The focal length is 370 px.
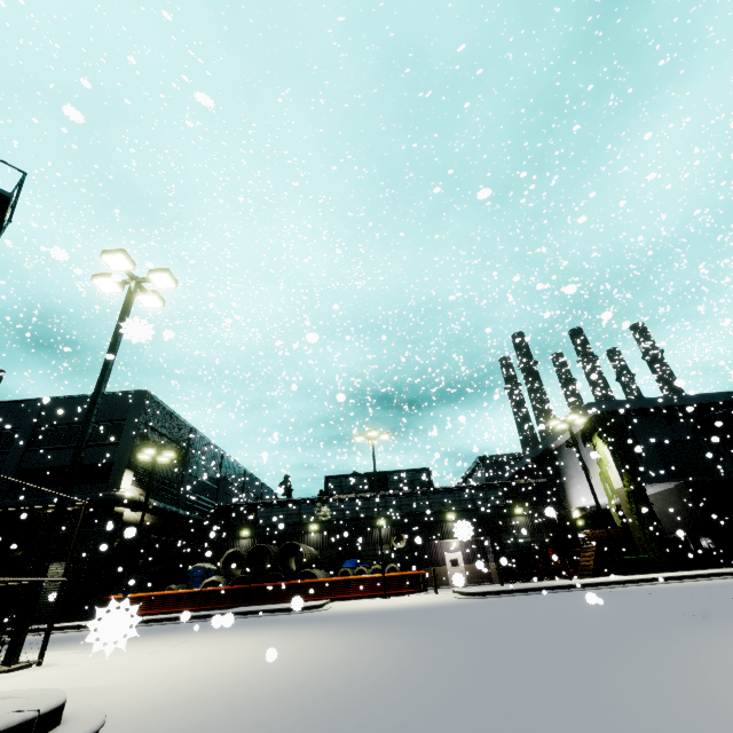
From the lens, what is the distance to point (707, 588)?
13.4m

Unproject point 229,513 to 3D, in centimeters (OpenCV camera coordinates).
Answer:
(-1234, 1326, 3303)

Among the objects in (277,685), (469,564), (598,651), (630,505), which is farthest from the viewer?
(469,564)

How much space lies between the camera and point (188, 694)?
4.74 meters

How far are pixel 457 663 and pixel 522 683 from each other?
142cm

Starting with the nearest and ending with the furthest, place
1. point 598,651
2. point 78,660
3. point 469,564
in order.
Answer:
point 598,651
point 78,660
point 469,564

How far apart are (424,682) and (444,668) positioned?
2.40 feet

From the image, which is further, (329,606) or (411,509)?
(411,509)

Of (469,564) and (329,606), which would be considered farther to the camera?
(469,564)

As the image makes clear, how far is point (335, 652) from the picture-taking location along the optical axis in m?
6.86

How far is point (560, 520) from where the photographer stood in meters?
32.3

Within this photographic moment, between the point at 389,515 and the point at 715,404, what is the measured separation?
2590cm

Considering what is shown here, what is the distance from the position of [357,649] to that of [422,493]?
2754 centimetres

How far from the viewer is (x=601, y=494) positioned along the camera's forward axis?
1059 inches

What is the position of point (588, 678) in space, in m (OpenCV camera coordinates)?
(2.43, 3.42, 4.02)

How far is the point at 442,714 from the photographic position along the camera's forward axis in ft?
11.0

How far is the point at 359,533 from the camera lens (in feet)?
104

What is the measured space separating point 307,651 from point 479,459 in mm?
50960

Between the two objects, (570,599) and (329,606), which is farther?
(329,606)

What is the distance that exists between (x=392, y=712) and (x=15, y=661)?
321 inches

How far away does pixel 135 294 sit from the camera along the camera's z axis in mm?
11711

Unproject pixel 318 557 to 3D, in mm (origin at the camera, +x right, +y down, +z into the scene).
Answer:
(-4034, 16187, 31109)

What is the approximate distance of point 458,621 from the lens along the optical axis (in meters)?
9.86
